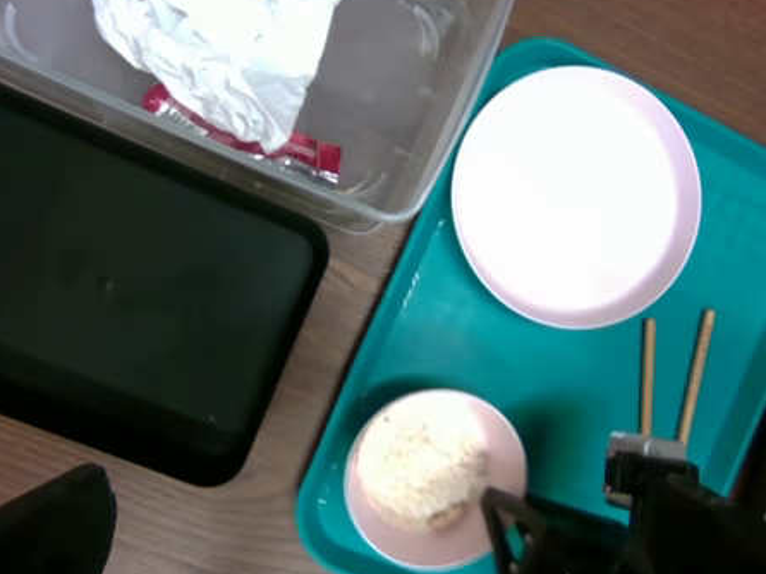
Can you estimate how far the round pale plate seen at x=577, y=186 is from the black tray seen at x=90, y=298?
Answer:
around 356 millimeters
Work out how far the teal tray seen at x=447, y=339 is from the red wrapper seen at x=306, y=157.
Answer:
around 162 millimeters
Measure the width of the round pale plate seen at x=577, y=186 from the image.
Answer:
around 183 millimeters
